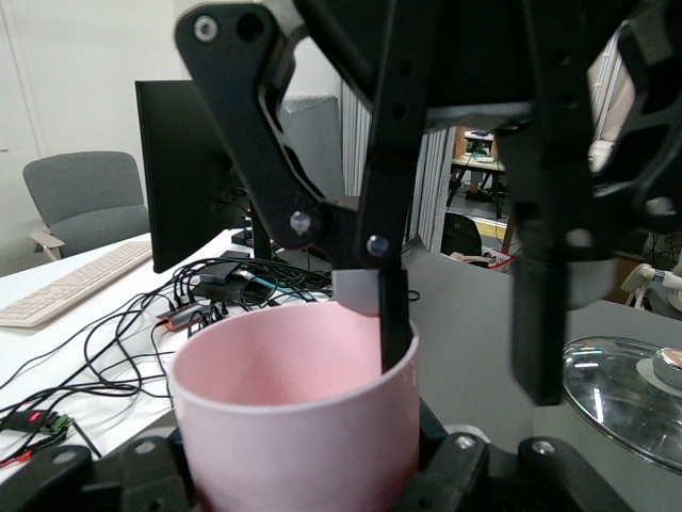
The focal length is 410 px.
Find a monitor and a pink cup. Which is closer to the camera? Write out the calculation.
Monitor: pixel (197, 200), depth ≈ 81.3 cm
Pink cup: pixel (294, 424), depth ≈ 8.9 cm
Comparison: 8.9 < 81.3
Closer to the camera: pink cup
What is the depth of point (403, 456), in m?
0.108
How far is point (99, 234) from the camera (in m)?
1.786
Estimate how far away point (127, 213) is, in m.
1.910
